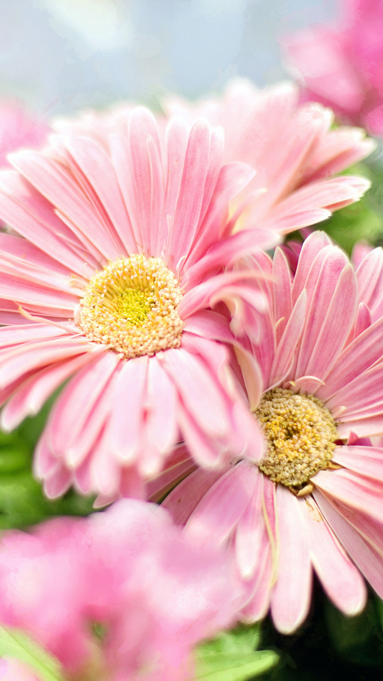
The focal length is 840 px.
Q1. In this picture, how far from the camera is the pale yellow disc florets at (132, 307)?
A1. Roughly 0.24 metres.

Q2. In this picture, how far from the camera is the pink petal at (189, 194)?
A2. Roughly 0.21 metres.

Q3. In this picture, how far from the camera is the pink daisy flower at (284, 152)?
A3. Roughly 0.22 metres.

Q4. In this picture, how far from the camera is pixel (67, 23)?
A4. Roughly 0.27 metres.

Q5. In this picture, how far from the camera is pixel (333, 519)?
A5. Roughly 0.21 metres.

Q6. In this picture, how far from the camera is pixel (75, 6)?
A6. Roughly 0.27 metres.

